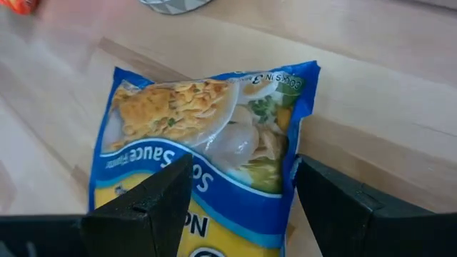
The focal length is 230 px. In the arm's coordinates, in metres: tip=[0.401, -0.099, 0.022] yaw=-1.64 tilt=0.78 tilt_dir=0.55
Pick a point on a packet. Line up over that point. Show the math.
Packet: at (203, 135)
Going straight down, the gripper lands at: (249, 167)
Error right in the image: about -0.016 m
Error up in the image: about 0.014 m
Image right, in the arm's axes = (cos(yaw), sin(yaw)) = (cos(-1.64), sin(-1.64)) = (-0.069, -0.998)
Image up, in the arm's axes = (-sin(yaw), cos(yaw)) = (0.998, -0.069)
Move = error right * image right + error up * image up = -0.016 * (-0.069, -0.998) + 0.014 * (0.998, -0.069) = (0.015, 0.015) m
Goal = tip + move = (0.401, -0.099) + (0.015, 0.015) = (0.416, -0.084) m
Length of the move = sqrt(0.015^2 + 0.015^2) = 0.021 m
Already lined up (within 0.02 m)? 0.021 >= 0.02, so no
